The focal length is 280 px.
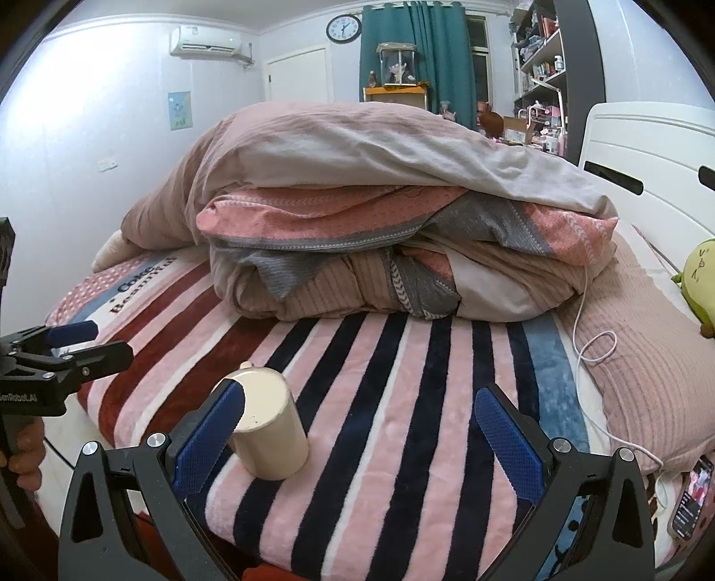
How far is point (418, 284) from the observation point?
0.41 m

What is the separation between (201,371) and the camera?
13.74 inches

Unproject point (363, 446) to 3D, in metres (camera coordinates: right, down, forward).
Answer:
(0.006, 0.150, 0.263)

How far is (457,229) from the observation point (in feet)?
1.19

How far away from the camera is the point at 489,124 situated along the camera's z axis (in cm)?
201.6

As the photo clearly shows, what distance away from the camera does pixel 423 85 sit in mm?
1976

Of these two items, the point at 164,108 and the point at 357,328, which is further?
the point at 164,108

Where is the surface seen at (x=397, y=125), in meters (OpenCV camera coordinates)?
(0.058, -0.257, 0.333)

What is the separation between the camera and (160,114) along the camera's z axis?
1.46 m

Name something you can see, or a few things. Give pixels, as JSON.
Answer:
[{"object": "phone", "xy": [688, 496]}, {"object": "pink pillow", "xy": [648, 358]}, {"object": "white cable", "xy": [595, 349]}]

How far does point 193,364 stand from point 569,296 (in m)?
0.64

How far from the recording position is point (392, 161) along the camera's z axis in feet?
1.09

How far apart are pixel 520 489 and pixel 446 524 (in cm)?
19.0

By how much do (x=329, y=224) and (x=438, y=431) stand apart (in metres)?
0.32

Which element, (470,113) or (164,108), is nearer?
(164,108)

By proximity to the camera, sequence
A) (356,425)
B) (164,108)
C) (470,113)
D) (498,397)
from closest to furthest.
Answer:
1. (498,397)
2. (356,425)
3. (164,108)
4. (470,113)

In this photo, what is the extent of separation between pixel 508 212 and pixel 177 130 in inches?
106.93

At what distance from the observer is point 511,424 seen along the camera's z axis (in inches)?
2.95
